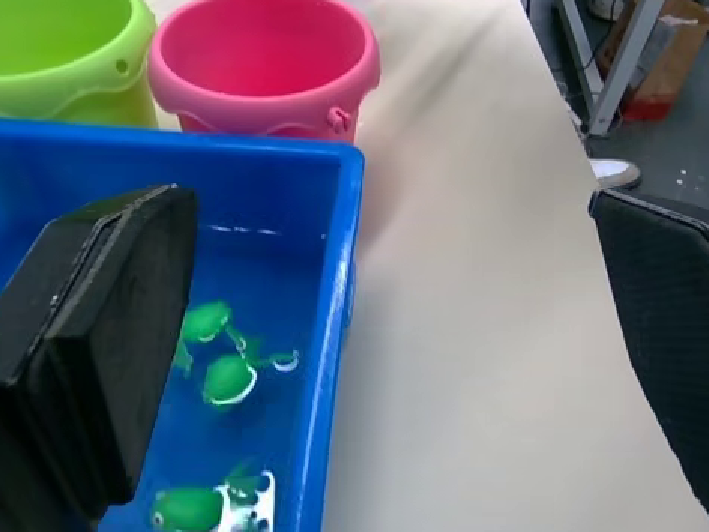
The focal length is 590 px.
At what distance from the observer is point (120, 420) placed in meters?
0.068

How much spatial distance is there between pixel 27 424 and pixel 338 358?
0.479 feet

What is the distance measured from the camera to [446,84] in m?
0.444

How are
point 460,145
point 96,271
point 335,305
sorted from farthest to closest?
1. point 460,145
2. point 335,305
3. point 96,271

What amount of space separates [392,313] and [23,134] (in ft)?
0.623

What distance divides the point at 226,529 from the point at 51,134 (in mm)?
184

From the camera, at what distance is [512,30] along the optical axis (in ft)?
1.641

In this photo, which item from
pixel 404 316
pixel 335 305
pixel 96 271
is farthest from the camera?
pixel 404 316

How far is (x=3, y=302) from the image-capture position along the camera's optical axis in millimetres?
61

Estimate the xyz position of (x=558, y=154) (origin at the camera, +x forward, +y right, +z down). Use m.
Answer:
(0.388, 0.136, -0.075)

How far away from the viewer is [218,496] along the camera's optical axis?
0.217 metres

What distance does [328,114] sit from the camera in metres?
0.273

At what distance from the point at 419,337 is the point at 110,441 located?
22.8 centimetres

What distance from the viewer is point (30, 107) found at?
0.879ft

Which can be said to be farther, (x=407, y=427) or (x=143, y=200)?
(x=407, y=427)

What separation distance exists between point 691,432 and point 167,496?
0.190 metres

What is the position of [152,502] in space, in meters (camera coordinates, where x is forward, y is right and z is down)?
(0.222, -0.074, 0.087)

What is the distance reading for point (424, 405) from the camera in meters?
0.262

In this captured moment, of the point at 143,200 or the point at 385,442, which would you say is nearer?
the point at 143,200

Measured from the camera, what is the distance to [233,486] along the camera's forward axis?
22.2 centimetres

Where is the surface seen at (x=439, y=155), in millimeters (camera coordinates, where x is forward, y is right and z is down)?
(385, 56, -73)

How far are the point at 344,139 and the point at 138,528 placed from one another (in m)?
0.188

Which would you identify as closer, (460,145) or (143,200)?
(143,200)
